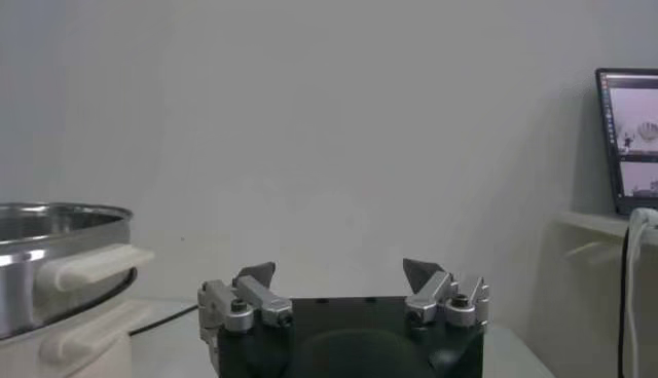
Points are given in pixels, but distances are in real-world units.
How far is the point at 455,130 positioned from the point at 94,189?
2.386 ft

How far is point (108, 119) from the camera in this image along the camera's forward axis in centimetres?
67.4

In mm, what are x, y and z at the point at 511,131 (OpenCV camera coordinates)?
(328, -115, 612)

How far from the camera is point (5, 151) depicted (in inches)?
27.46

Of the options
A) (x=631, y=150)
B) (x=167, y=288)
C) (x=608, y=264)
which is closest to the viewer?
(x=631, y=150)

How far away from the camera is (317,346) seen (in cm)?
13.3

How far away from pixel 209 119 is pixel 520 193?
60.4cm

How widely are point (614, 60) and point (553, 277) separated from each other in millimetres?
401

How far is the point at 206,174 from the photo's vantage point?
66.6 centimetres

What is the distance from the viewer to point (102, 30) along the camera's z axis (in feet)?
2.167

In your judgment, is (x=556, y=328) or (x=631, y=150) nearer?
(x=631, y=150)

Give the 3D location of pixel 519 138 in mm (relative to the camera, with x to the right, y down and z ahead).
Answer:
(343, -103, 612)

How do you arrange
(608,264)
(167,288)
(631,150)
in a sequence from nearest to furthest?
(631,150) < (608,264) < (167,288)

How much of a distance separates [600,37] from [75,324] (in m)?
0.849

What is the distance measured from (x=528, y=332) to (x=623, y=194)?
297 mm

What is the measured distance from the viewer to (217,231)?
67.5 centimetres

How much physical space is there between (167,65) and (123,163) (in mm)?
215

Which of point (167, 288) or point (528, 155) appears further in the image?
point (167, 288)

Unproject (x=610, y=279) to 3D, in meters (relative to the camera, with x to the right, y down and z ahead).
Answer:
(0.511, 0.156, 0.614)

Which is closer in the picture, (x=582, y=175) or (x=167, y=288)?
(x=582, y=175)

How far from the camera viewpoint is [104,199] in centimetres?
68.9

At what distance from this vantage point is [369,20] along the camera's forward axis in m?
0.615

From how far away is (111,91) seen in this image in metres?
0.669
